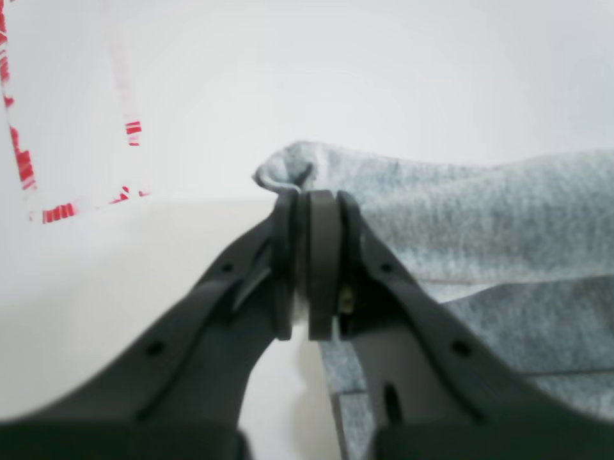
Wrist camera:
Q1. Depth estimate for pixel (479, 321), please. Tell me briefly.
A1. The distance from the camera to pixel (479, 321) is 151 mm.

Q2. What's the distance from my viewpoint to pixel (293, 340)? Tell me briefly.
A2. Looking through the camera, pixel (293, 340) is about 175 mm away.

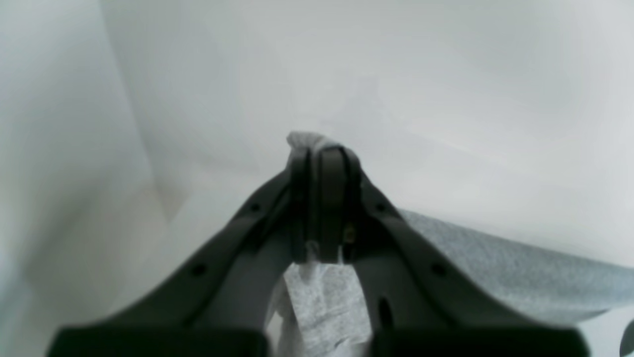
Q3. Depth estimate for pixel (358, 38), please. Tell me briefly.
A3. The distance from the camera to pixel (358, 38) is 467 mm.

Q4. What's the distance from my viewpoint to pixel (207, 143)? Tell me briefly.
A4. Looking through the camera, pixel (207, 143) is about 652 mm away.

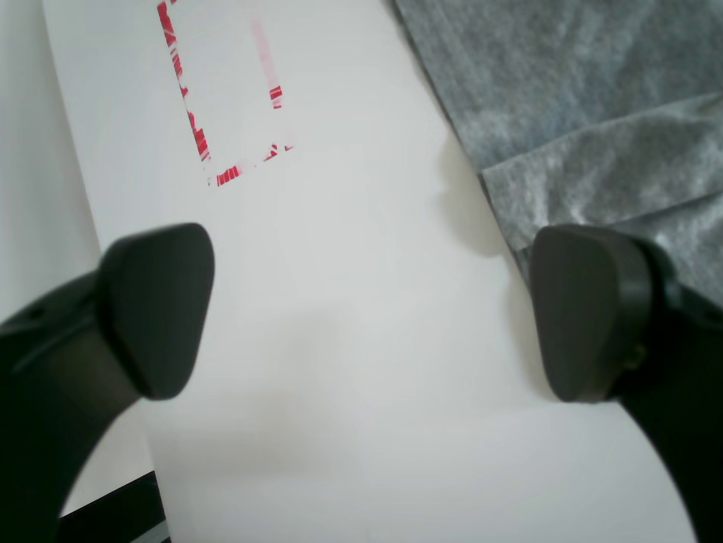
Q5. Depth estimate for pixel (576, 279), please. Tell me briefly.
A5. The distance from the camera to pixel (576, 279) is 74 mm.

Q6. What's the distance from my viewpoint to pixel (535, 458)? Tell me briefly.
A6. Looking through the camera, pixel (535, 458) is about 205 mm away.

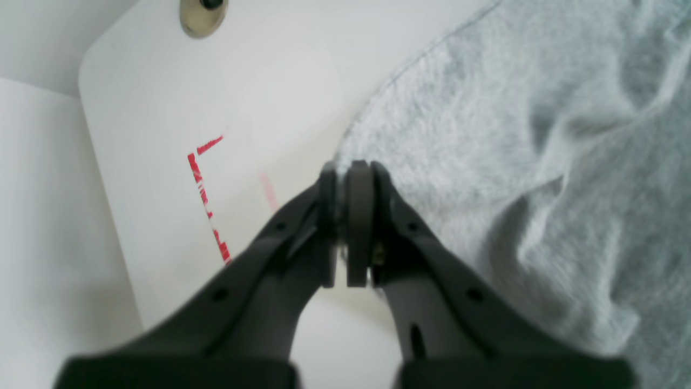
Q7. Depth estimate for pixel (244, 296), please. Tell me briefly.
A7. The distance from the camera to pixel (244, 296) is 61 mm.

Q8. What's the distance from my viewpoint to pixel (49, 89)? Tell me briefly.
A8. Looking through the camera, pixel (49, 89) is about 539 mm away.

